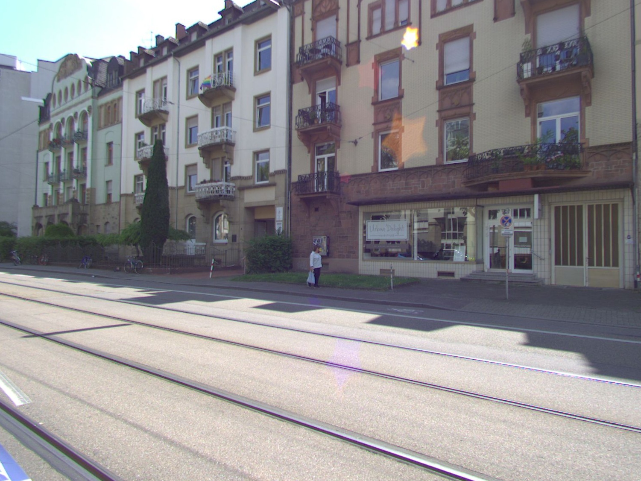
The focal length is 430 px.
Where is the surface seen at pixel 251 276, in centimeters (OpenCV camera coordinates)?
(-350, 178, 2174)

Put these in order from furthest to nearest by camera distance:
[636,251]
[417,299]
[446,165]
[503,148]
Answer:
[446,165]
[503,148]
[636,251]
[417,299]

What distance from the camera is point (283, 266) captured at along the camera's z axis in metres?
23.4

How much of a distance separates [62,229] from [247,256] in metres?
18.1

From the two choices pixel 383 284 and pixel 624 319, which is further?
pixel 383 284

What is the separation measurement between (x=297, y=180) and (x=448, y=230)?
8881 millimetres

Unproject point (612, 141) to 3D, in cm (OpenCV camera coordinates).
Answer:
(1052, -347, 1516)

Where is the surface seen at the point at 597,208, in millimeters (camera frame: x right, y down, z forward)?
(10245, -1167, 15617)

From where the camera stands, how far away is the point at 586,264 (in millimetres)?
15775

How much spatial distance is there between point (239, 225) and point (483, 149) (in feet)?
50.6

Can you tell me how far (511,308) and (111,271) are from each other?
22.3 meters

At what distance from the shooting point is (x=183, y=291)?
1562cm

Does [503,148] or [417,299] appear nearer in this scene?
[417,299]

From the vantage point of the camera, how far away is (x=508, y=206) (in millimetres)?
17898

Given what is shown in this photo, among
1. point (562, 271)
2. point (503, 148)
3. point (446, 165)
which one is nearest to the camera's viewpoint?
point (562, 271)

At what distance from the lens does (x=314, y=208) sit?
77.7ft

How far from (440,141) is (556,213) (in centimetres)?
569

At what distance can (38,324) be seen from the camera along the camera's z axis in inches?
308

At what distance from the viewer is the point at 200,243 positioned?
30.2 m

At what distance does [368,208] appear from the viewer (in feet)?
70.3

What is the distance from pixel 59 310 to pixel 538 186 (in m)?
16.5

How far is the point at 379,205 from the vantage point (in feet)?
69.0
